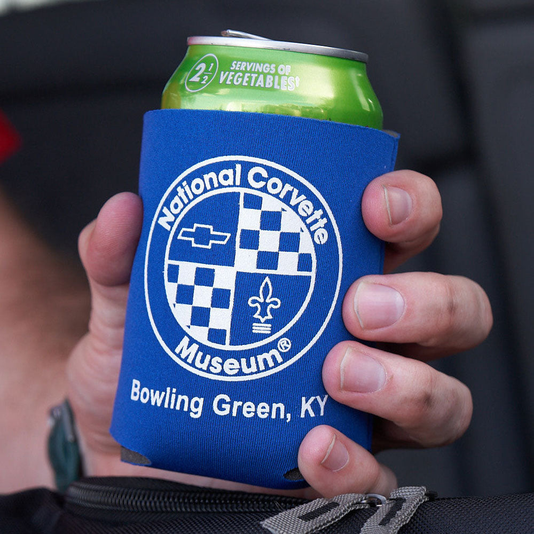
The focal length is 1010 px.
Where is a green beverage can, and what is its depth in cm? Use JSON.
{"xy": [249, 258], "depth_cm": 28.6}
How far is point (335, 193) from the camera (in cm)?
29.0
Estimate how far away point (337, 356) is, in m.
0.29
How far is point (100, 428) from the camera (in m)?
0.41
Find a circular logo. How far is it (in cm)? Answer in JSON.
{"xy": [241, 268], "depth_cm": 28.6}
